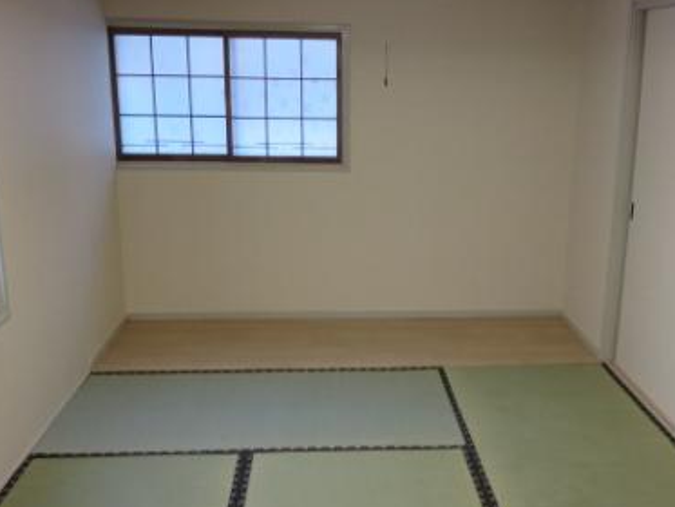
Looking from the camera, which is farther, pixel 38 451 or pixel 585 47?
pixel 585 47

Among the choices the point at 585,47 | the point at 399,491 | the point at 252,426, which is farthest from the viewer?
the point at 585,47

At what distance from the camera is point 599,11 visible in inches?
192

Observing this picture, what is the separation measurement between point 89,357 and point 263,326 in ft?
4.12

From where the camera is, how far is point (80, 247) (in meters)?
4.66

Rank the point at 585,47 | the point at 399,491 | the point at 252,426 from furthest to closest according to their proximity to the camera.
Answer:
the point at 585,47 > the point at 252,426 > the point at 399,491

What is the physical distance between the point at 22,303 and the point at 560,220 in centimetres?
364

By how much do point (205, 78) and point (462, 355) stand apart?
8.46 feet

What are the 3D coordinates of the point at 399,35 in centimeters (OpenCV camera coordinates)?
(43, -149, 527)

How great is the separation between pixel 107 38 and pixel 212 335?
2098 millimetres

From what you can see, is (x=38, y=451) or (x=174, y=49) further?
(x=174, y=49)

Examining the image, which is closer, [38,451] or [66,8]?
[38,451]

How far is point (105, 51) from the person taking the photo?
5.24 m

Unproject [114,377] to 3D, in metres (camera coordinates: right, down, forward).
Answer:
(-1.30, 0.73, 4.66)

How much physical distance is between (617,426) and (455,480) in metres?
1.06

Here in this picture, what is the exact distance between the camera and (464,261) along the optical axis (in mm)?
5651

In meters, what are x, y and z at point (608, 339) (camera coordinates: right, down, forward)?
(1.75, 0.55, 4.77)

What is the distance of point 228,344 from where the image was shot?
5205 millimetres

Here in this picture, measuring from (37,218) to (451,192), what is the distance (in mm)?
2808

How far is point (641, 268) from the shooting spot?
14.1 ft

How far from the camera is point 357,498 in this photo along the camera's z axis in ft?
10.7

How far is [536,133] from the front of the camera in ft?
17.8

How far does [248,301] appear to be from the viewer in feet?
18.8
